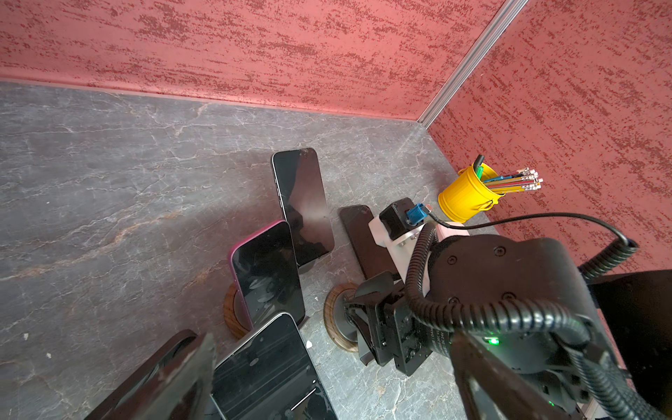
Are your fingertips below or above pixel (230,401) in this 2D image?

above

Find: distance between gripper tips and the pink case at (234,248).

5.9 inches

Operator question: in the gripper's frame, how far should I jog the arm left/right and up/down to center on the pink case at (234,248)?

left by 3.4 inches; down by 1.5 inches

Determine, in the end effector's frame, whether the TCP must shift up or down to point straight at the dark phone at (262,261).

down

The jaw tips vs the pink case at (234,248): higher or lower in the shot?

lower

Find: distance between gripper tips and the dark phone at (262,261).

6.4 inches

